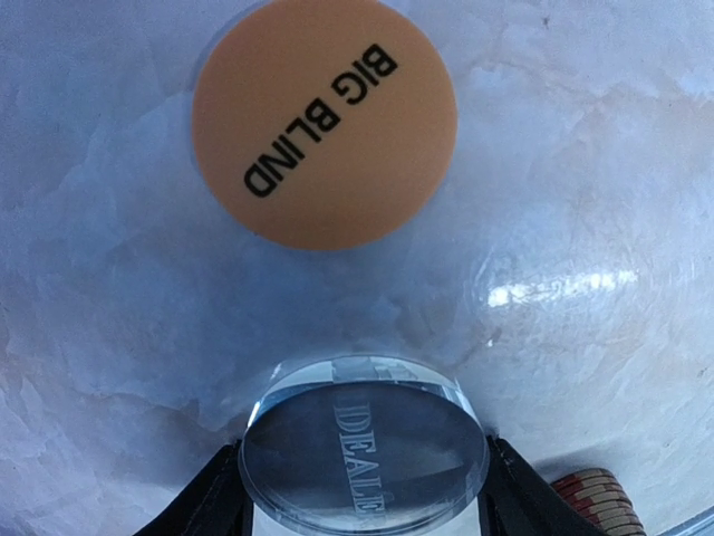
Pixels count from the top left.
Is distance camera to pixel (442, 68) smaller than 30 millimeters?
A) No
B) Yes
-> A)
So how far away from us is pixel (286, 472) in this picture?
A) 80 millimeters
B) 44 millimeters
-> A)
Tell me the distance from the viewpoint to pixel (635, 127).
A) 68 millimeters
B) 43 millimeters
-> A)
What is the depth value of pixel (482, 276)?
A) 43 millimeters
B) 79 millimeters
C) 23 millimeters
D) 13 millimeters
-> B)
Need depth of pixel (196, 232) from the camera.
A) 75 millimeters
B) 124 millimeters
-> A)
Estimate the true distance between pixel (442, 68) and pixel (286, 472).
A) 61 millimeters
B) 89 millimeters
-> B)
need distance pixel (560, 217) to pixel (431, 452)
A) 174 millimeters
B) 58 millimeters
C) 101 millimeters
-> B)
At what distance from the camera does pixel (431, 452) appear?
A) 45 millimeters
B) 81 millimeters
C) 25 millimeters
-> B)
